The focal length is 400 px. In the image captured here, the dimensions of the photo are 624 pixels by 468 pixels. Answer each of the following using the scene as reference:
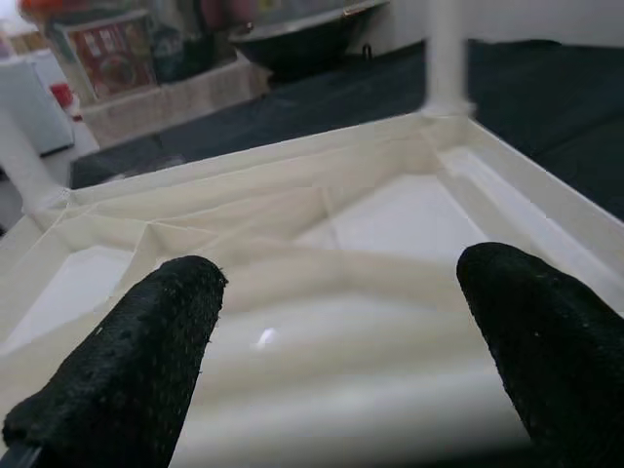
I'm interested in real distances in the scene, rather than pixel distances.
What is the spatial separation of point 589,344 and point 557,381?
0.010 m

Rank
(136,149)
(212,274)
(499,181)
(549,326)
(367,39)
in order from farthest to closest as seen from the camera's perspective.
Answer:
(367,39) → (136,149) → (499,181) → (212,274) → (549,326)

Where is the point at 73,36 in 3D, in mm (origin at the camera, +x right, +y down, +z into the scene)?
(-603, -483, 965)

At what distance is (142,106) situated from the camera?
104.6 cm

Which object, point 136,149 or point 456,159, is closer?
point 456,159

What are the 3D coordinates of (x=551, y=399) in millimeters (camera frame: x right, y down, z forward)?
(40, 29, 69)

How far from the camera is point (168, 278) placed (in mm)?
81

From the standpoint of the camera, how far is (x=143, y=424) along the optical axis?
0.061 metres

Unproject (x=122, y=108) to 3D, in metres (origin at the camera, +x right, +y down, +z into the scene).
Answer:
(-0.515, -0.325, 1.031)

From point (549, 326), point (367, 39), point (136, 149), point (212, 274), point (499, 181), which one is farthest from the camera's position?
point (367, 39)

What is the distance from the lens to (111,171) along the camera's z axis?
1.937 feet

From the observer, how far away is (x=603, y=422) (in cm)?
5.9

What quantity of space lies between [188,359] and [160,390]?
0.040 feet

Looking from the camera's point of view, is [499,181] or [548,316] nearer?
[548,316]

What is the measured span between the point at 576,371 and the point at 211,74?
1.159 metres

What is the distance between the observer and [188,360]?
78 mm

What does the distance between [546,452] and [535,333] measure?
21 mm

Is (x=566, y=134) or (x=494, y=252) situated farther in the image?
(x=566, y=134)

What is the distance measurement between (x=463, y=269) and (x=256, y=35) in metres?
0.924

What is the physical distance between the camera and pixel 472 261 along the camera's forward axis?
9.5 centimetres

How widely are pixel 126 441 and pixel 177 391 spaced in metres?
0.015

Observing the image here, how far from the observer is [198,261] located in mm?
94

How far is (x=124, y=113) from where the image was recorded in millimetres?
1036
